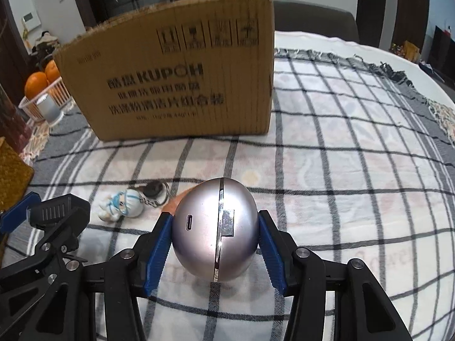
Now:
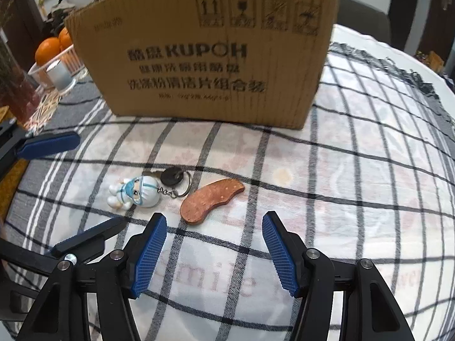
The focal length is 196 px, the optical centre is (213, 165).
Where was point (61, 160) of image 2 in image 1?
[56, 185]
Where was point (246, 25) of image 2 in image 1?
[199, 46]
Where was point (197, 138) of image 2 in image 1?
[173, 154]
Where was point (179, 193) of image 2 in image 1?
[160, 202]
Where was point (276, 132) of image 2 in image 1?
[243, 140]
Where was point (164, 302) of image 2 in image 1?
[153, 300]
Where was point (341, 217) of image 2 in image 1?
[312, 208]
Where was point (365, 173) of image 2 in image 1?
[333, 165]
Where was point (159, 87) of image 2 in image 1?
[136, 111]
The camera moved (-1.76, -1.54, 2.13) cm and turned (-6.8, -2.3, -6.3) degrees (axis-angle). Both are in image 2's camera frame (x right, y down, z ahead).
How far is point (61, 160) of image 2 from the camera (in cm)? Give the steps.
Same point in image 1: (56, 185)
Lens distortion: too large to triangulate
Depth by eye ≈ 20.7 cm
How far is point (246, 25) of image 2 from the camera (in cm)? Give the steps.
Same point in image 1: (199, 46)
Lens distortion: too large to triangulate
Depth by eye ≈ 10.6 cm
